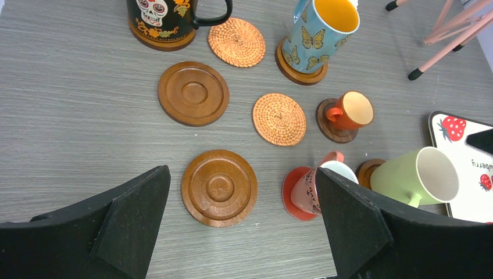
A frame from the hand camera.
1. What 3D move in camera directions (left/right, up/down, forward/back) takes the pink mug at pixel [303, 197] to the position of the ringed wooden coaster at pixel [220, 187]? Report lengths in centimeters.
left: 11.5, up: 1.0 and forward: 1.7
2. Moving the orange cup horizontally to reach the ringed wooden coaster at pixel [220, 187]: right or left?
left
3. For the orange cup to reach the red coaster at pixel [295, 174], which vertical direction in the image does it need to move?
down
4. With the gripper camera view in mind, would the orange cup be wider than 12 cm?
no
